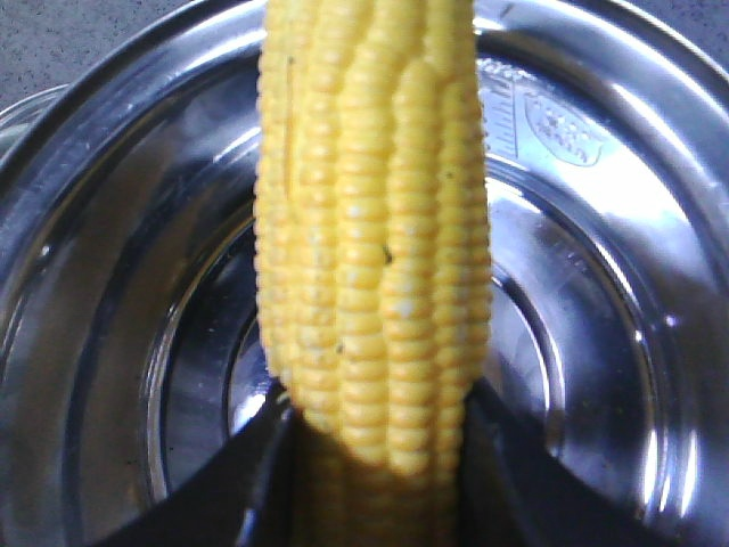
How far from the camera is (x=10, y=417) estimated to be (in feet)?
0.546

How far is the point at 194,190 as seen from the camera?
0.196 m

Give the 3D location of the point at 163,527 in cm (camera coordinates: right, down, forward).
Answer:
(-2.4, 3.1, 6.7)

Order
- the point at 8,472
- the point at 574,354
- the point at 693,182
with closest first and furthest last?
1. the point at 693,182
2. the point at 8,472
3. the point at 574,354

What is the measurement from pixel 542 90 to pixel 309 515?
0.121 metres

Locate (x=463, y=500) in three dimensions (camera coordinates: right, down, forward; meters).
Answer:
(0.014, 0.037, 0.086)

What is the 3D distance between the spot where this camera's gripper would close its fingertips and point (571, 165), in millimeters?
97

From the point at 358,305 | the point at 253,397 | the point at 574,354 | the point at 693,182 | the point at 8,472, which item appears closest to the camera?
the point at 358,305

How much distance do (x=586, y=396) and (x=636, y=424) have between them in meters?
0.018

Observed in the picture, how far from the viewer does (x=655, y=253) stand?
0.518 feet

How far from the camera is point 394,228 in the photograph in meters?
0.087

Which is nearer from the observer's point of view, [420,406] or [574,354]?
[420,406]

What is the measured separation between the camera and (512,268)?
0.200 meters

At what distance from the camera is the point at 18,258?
0.165 metres

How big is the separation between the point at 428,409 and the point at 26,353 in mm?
139

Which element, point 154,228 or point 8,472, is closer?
point 8,472

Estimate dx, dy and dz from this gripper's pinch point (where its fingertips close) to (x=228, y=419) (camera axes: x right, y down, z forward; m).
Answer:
(-0.055, 0.030, 0.100)

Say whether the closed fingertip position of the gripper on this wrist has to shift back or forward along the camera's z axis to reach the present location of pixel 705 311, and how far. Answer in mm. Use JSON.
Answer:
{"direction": "forward", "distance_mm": 33}

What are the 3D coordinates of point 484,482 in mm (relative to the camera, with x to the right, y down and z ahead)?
(16, 30, 76)

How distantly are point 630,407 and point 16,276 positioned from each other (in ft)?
0.627

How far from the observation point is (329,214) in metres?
0.089

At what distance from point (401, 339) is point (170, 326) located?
14.4cm

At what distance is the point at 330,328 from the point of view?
0.090 metres

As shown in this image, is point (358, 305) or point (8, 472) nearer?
point (358, 305)

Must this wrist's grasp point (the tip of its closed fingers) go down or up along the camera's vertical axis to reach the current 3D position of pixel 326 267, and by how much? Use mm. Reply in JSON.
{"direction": "up", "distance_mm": 31}

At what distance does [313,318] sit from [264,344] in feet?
0.058

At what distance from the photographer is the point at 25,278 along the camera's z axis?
168 mm
